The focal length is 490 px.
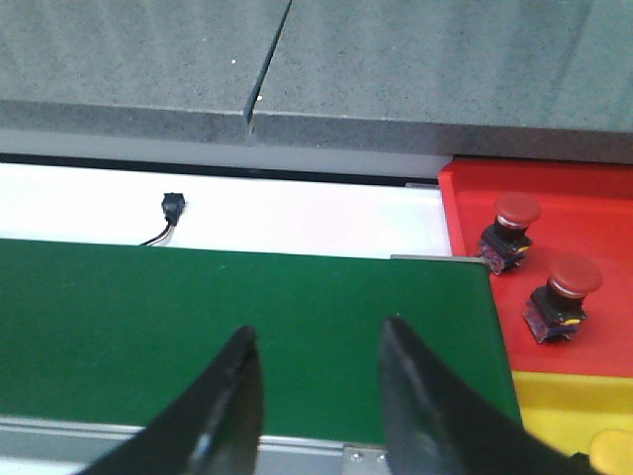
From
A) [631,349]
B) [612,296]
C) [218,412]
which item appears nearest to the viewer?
[218,412]

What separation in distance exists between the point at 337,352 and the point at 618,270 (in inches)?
12.39

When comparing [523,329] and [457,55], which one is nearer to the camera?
[523,329]

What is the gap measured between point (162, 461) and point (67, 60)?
0.62 m

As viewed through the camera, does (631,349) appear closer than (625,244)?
Yes

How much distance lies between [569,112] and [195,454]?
533mm

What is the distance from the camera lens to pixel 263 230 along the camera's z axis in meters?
0.51

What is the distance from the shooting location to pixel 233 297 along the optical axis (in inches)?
14.45

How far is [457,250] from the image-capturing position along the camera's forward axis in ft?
1.49

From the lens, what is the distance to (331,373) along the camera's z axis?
32.4 centimetres

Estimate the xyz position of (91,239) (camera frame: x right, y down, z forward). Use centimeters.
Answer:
(-22.8, 1.4, 50.3)

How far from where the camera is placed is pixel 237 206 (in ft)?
1.77

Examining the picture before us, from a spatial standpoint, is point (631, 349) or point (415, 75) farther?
point (415, 75)

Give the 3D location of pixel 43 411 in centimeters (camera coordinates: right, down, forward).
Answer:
(-16.9, 11.5, 30.7)

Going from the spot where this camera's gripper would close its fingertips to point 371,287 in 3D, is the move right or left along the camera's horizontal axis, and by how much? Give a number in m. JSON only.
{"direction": "right", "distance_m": 0.041}

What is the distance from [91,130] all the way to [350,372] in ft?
1.31

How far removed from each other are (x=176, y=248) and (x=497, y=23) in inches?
20.53

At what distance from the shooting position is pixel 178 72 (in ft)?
1.83

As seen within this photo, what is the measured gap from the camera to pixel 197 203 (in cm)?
54.3

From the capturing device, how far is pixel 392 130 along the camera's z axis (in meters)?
0.50

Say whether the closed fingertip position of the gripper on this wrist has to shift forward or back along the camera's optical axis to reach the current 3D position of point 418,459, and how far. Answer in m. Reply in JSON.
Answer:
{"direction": "back", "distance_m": 0.039}

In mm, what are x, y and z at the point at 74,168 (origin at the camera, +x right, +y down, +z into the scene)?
(-286, -69, 587)

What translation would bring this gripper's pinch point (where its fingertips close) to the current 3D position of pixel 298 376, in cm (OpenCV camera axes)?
(-1.3, 6.8, 20.7)

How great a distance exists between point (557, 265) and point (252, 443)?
34.9 centimetres

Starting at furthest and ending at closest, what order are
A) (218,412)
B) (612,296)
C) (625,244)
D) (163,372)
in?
(625,244) → (612,296) → (163,372) → (218,412)

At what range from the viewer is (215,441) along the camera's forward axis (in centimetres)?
6.8

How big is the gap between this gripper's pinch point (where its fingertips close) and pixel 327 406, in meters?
0.21
